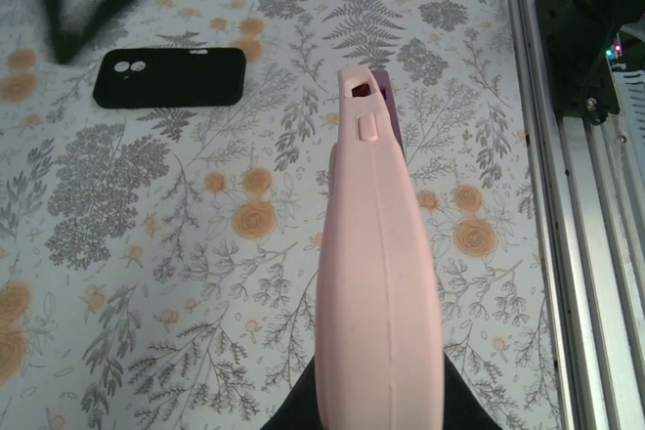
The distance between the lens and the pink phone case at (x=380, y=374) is 2.4 inches.
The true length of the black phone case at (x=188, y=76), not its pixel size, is 6.1 inches.
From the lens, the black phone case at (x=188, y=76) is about 17.9 inches away.
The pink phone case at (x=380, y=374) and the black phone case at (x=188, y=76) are 18.5 inches apart.
